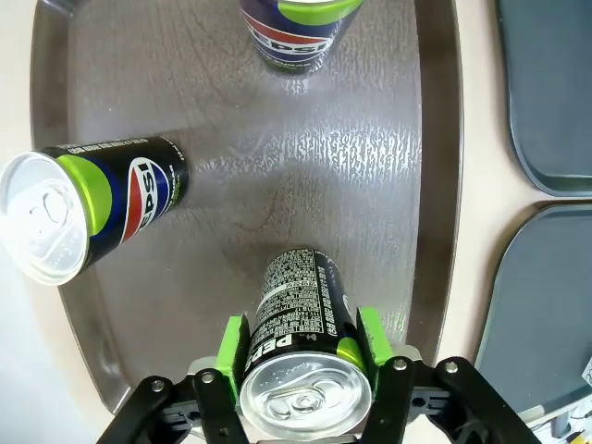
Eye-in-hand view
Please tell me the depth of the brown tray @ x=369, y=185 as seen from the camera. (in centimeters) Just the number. 21.3
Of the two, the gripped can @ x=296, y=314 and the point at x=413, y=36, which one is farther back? point at x=413, y=36
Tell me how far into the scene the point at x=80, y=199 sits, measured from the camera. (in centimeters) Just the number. 9.6
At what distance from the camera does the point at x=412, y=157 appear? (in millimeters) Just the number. 207
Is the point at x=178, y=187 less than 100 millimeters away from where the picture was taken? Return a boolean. false
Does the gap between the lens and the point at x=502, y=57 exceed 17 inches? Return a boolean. false
